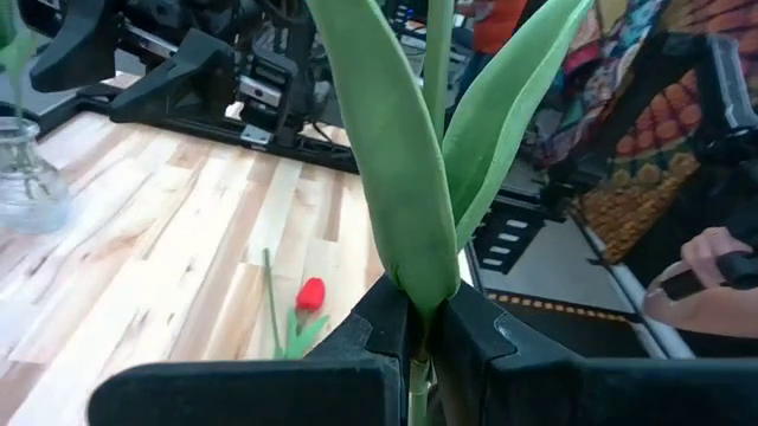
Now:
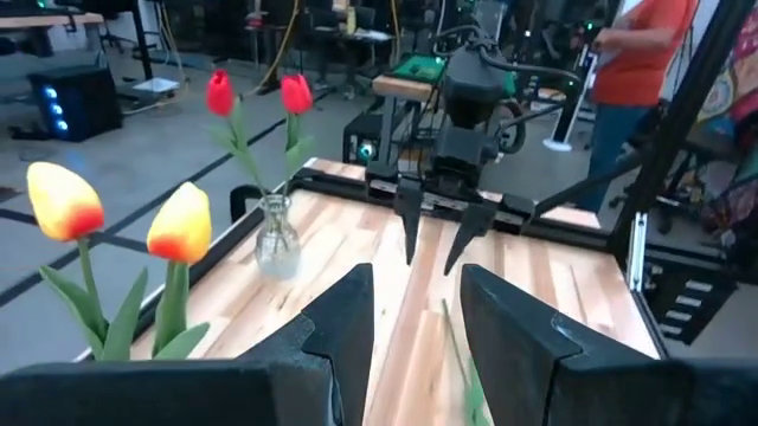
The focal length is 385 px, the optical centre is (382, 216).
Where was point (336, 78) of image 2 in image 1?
out of view
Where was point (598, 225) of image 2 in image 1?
hidden
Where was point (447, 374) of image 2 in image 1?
[258, 336]
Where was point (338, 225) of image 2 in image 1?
[140, 161]
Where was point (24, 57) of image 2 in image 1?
out of view
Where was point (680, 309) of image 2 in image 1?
[501, 244]
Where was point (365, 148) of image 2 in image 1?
hidden
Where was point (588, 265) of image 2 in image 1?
hidden
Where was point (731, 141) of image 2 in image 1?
[560, 91]
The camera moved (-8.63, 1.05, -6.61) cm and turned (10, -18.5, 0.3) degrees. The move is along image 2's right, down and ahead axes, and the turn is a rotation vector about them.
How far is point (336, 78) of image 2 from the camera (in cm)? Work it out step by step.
Same point in image 1: out of view, so can't triangulate
Depth ~ 484.5 cm
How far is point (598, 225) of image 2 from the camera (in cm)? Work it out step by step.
Same point in image 1: hidden, so can't triangulate
Depth ~ 89.8 cm
